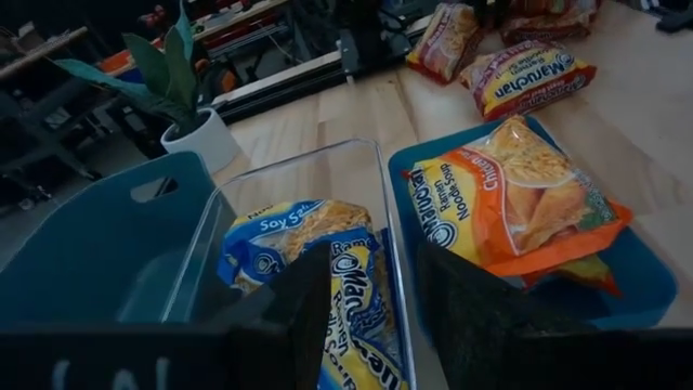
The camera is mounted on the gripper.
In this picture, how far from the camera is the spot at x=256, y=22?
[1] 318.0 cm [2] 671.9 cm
1
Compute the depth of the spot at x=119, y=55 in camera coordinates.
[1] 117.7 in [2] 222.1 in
1
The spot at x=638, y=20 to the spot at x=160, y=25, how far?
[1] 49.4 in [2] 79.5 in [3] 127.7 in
3
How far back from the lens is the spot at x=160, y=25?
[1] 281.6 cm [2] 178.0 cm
1
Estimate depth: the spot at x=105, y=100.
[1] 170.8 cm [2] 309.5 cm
2
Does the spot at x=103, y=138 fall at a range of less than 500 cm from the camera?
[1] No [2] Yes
2
